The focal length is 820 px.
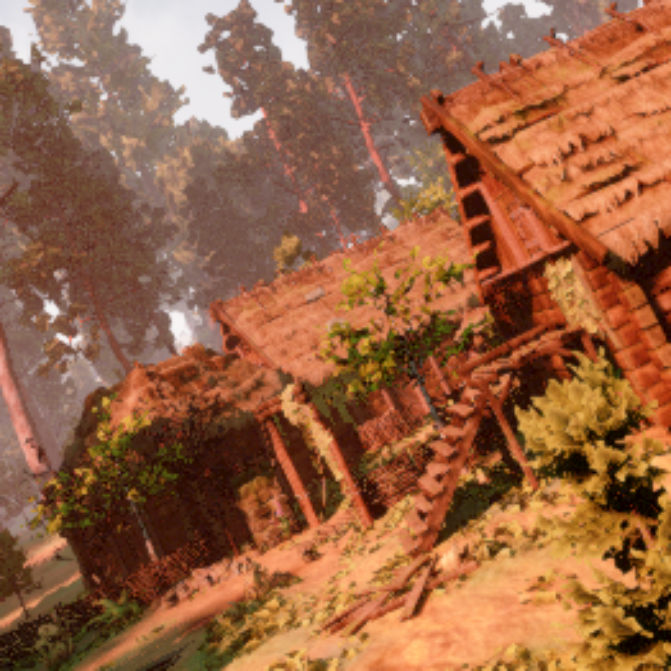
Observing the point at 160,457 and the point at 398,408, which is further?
the point at 398,408

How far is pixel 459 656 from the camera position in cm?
1101

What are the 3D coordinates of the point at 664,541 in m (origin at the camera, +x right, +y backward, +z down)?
(1.98, -5.00, 1.18)

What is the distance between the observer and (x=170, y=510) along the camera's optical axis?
26843mm

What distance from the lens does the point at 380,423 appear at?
2997 centimetres

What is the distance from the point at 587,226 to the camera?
13.9 metres

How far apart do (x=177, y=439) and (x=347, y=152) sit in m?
51.9

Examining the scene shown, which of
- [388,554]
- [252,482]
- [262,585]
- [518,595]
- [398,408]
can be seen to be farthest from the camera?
[398,408]

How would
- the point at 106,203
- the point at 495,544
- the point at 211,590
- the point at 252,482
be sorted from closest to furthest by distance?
the point at 495,544 < the point at 211,590 < the point at 252,482 < the point at 106,203

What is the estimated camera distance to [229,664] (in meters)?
14.9

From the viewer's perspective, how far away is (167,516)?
2699cm

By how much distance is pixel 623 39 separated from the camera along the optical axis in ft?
57.7

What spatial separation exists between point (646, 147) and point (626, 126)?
0.86 m

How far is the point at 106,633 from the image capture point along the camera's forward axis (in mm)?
23094

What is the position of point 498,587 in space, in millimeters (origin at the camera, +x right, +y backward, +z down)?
(2395, -12326, 3496)

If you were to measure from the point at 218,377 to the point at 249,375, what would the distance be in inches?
48.9

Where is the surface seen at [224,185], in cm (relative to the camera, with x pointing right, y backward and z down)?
(-1009, -7562, -1440)

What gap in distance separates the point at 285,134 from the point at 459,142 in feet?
199

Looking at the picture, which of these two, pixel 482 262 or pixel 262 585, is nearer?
pixel 262 585

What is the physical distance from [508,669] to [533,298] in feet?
32.3

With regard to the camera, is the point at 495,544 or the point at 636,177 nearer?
the point at 495,544

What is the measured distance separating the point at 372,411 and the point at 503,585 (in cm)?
2064

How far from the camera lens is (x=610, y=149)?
49.0 feet
